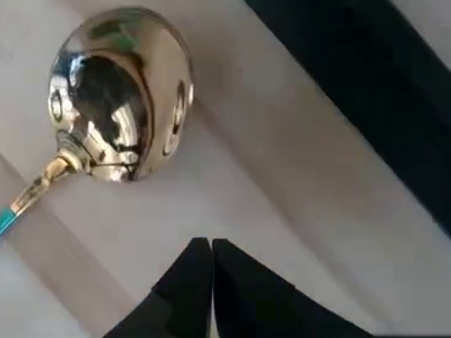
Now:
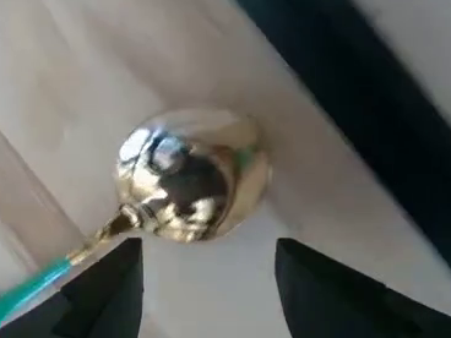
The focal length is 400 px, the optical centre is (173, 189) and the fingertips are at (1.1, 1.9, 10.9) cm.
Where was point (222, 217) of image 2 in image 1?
[149, 136]
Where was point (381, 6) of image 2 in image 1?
out of view
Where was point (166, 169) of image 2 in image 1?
[75, 84]
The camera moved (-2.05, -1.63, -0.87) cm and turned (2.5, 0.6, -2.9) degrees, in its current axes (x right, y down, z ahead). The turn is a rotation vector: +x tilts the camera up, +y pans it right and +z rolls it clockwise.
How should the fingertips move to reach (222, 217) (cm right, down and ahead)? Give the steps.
Same point in image 1: (149, 136)
Lens distortion: small
With the camera's turn undone = (149, 136) rotated by (-2.5, -0.6, 2.9) degrees = (147, 152)
Disparity in x = 147 − 222 = -75 px
Pixels from centre = 147 − 173 = -26 px
Depth = (focal length × move right − pixels from centre × move ahead) / disparity = (400 × (-2.05) − (-26) × (-0.87)) / (-75) = (-820 − 22.62) / (-75) = -842.62 / (-75) = 11.2 cm
Right of the camera = (x − centre x) × depth / focal length = (222 − 173) × 11.2 / 400 = 1.4 cm
Down from the camera = (y − centre y) × depth / focal length = (217 − 189) × 11.2 / 400 = 0.8 cm
Offset = (right, down, depth) − fingertips = (1.4, 0.8, 11.2) − (1.1, 1.9, 10.9) = (0.3, -1.1, 0.3) cm
Between the fingers? maybe
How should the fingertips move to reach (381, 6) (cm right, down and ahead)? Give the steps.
Same point in image 1: out of view, so can't triangulate
Estimated depth ≈ 10.1 cm
Right of the camera = (x − centre x) × depth / focal length = (381 − 173) × 10.1 / 400 = 5.3 cm
Down from the camera = (y − centre y) × depth / focal length = (6 − 189) × 10.1 / 400 = -4.6 cm
Offset = (right, down, depth) − fingertips = (5.3, -4.6, 10.1) − (1.1, 1.9, 10.9) = (4.2, -6.5, -0.8) cm
Between the fingers? no
